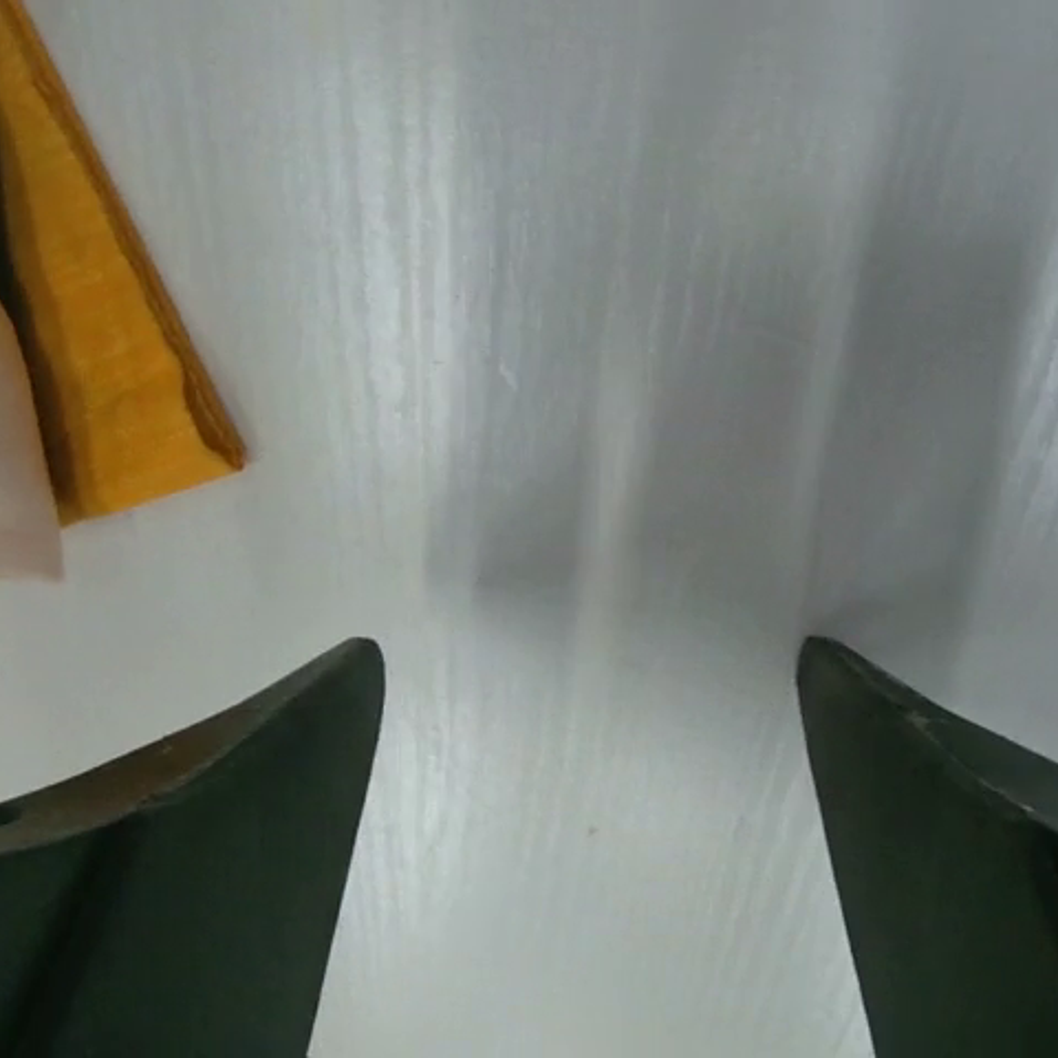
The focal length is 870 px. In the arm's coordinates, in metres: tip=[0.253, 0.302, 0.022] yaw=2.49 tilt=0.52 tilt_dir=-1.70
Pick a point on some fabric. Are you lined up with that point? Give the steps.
Fabric: pixel (135, 428)
Where the gripper would land: (606, 625)
Error right in the picture ≈ -0.093 m
Error up in the picture ≈ 0.030 m
Picture right, in the arm's axes = (cos(yaw), sin(yaw)) = (cos(2.49), sin(2.49)) = (-0.795, 0.606)
Picture up, in the arm's axes = (-sin(yaw), cos(yaw)) = (-0.606, -0.795)
Move = error right × picture right + error up × picture up = -0.093 × (-0.795, 0.606) + 0.030 × (-0.606, -0.795) = (0.056, -0.080) m
New position = tip + move = (0.253, 0.302) + (0.056, -0.080) = (0.309, 0.222) m
Length of the move = √(0.056² + (-0.080)²) = 0.098 m
Lined up (within 0.02 m)? 0.098 ≥ 0.02, so no
